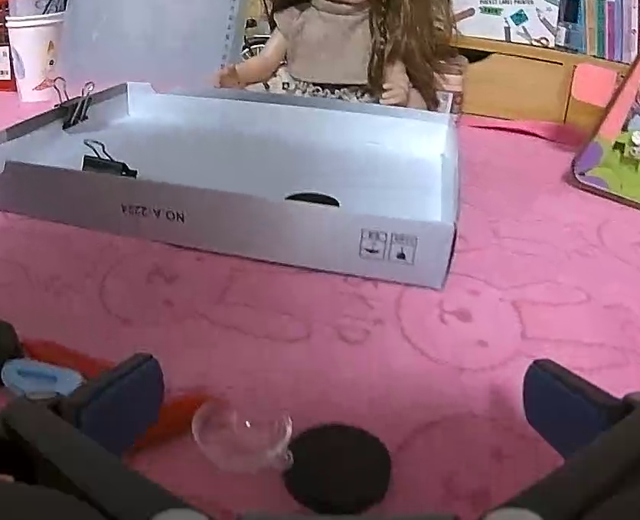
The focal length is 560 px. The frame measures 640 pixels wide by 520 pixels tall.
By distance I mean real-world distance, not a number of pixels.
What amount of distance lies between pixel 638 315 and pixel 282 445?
19.8 centimetres

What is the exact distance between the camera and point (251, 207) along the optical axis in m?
0.28

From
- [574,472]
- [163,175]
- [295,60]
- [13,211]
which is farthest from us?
[295,60]

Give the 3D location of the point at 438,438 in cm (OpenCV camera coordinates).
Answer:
(4.1, 6.3, 19.1)

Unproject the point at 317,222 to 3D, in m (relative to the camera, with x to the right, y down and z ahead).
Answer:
(-0.001, -0.018, 0.274)

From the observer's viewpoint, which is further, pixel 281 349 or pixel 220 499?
pixel 281 349

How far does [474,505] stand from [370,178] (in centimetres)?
27.7

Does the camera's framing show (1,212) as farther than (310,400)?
Yes

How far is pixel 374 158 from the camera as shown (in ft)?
1.45

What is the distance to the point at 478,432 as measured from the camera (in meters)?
0.19

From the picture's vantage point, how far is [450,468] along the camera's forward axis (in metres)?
0.18

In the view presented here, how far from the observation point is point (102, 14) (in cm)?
55.6

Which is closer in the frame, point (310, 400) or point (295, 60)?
point (310, 400)

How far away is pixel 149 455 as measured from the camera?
17.5cm

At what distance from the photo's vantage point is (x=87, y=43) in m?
0.56

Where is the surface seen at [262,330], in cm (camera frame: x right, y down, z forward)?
(-2.4, 3.0, 24.1)

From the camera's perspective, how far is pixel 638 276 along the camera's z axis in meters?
0.30

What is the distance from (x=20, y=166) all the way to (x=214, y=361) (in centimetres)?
17.8

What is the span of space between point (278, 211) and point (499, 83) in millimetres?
396

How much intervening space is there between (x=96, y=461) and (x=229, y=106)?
0.45 metres

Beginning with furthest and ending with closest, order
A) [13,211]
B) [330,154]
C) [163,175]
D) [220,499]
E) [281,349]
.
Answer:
[330,154]
[163,175]
[13,211]
[281,349]
[220,499]

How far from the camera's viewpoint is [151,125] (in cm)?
47.8

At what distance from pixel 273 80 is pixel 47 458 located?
0.52m
